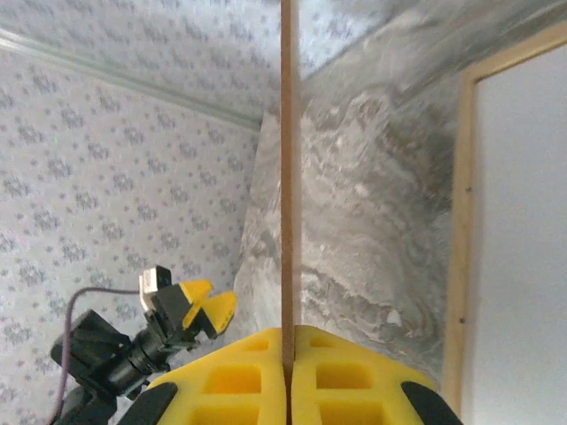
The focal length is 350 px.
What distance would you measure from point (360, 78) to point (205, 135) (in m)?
0.49

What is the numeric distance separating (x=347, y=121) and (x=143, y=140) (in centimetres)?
52.3

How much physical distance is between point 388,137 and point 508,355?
283 millimetres

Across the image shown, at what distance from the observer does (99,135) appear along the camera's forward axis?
2.578 ft

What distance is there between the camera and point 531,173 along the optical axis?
28.9cm

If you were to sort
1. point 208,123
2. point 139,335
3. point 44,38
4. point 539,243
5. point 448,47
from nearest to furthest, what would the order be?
1. point 539,243
2. point 448,47
3. point 139,335
4. point 44,38
5. point 208,123

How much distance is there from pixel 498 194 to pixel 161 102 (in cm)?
78.3

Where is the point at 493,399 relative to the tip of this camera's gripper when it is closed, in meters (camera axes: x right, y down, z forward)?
(0.169, 0.117, 0.186)

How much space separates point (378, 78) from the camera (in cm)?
49.8

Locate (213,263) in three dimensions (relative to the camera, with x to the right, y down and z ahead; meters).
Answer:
(-0.182, 0.130, 0.890)

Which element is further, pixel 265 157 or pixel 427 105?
pixel 265 157

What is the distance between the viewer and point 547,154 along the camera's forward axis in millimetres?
280

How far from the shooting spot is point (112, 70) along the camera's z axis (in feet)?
2.59

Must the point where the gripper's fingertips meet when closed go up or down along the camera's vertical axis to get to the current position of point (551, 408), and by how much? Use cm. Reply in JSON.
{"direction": "down", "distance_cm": 10.5}

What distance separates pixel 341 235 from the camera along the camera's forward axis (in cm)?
50.4

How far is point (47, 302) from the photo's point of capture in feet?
2.35

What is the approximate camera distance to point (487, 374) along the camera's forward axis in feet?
0.94

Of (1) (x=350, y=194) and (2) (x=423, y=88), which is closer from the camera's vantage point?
(2) (x=423, y=88)

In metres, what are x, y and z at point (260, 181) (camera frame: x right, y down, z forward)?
(-0.059, -0.076, 0.826)

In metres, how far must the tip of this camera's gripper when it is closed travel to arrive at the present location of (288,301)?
0.02

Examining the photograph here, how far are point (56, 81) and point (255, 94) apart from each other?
17.25 inches

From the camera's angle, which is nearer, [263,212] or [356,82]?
[356,82]

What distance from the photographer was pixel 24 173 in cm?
71.4

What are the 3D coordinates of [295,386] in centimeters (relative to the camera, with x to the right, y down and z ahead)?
(0.2, 3.2, 6.3)

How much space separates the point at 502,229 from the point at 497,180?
0.05 metres

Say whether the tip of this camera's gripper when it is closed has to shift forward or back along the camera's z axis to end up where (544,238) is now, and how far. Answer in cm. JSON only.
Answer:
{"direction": "forward", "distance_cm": 17.7}

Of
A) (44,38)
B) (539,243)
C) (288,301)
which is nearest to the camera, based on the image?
(288,301)
